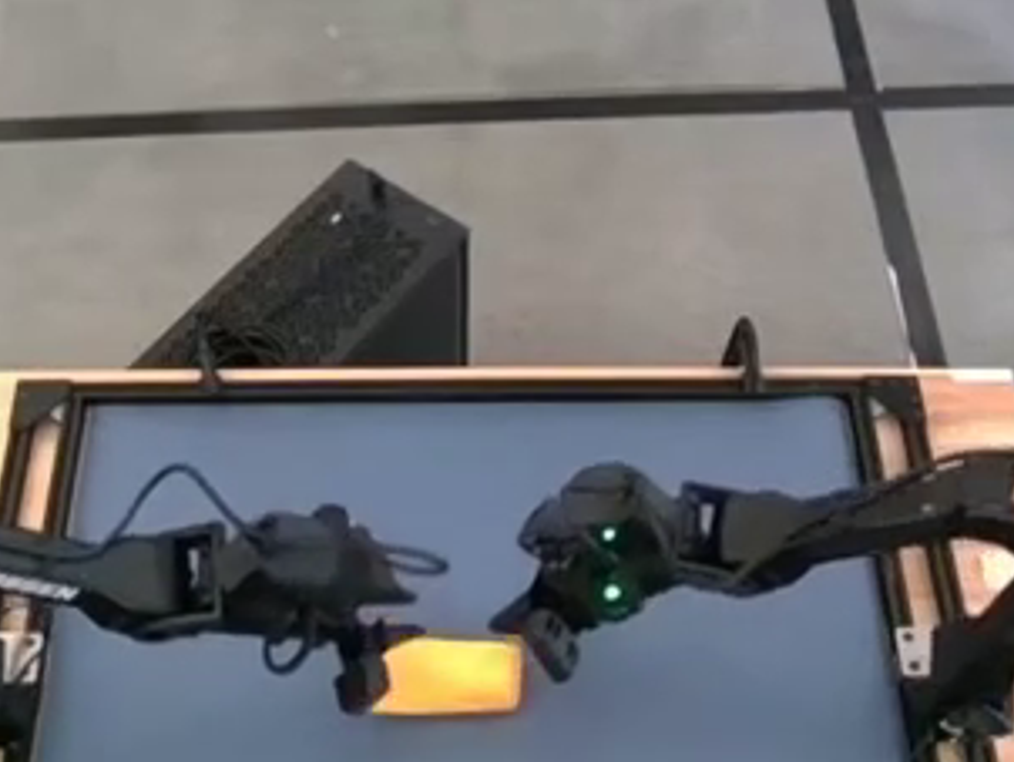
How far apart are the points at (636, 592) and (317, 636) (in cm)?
26.8
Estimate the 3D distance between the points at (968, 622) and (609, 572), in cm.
31.1
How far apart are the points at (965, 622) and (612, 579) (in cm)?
30.8
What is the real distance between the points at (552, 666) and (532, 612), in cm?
4.7
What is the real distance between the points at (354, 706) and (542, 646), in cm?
16.2
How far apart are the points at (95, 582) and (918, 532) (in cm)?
57.6
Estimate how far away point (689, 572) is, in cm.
82.5
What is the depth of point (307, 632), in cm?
88.6
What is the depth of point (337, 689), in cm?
89.1
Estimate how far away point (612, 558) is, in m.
0.887
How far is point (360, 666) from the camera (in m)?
0.869
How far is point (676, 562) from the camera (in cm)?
82.0
